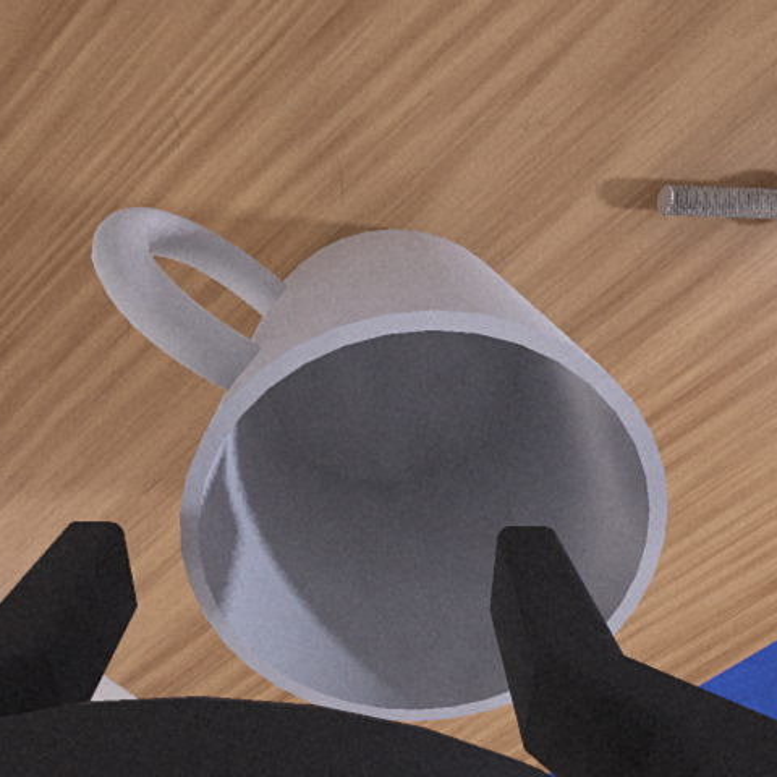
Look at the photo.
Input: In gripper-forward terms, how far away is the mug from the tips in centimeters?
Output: 9 cm.
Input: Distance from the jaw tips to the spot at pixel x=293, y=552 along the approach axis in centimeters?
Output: 3 cm.
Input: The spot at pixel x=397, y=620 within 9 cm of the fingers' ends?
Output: Yes.
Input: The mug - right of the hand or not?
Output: Yes.
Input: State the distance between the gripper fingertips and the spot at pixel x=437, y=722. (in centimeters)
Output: 18 cm.
